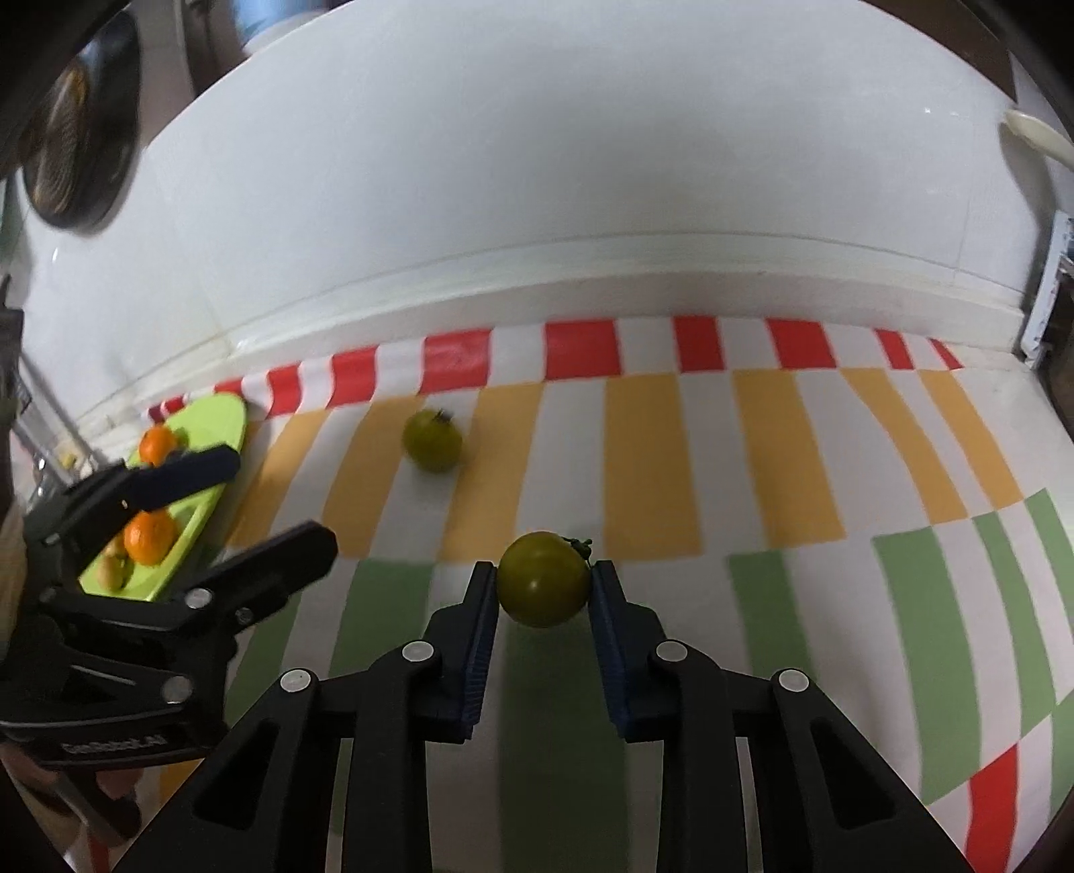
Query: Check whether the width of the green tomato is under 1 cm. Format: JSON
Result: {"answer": false}
